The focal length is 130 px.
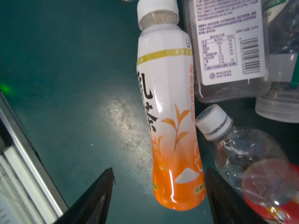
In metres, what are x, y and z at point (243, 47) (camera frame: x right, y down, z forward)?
(0.080, -0.052, 0.100)

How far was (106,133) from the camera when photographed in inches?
7.43

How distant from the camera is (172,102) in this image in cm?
10.7

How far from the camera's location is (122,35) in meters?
0.161

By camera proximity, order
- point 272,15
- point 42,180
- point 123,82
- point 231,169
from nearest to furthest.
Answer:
point 272,15 → point 231,169 → point 123,82 → point 42,180

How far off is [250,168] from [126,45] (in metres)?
0.189

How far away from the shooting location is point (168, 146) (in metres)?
0.115

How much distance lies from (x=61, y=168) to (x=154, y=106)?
7.85 inches

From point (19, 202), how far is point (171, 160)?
0.284 m

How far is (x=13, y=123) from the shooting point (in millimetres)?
219

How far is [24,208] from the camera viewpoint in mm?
238

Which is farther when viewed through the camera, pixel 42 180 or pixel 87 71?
pixel 42 180

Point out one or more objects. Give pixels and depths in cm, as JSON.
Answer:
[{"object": "tea bottle", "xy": [170, 116], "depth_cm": 11.0}]

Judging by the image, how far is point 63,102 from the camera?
7.70 inches

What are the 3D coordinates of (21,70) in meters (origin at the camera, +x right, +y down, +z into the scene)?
(-0.196, -0.060, 0.202)

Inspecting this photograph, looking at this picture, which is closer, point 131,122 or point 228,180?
point 228,180

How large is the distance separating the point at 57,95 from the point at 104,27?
117 mm

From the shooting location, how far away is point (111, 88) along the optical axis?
17.6 centimetres
